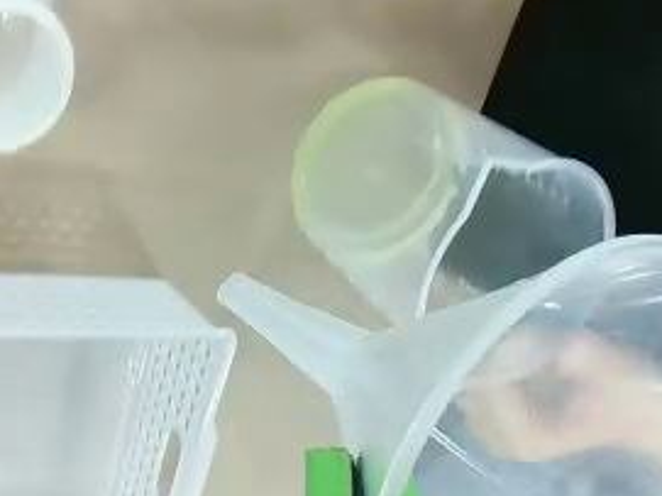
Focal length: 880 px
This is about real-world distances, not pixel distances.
The spot at pixel (624, 399) and the spot at pixel (142, 211) are 13.7 in apart.
From where the picture was taken, the spot at pixel (624, 399) is about 6.7 in away.
The depth of the spot at pixel (450, 489) is 7.1 in.
Seen from the camera, of the spot at pixel (633, 272) and the spot at pixel (142, 211) the further one is the spot at pixel (142, 211).
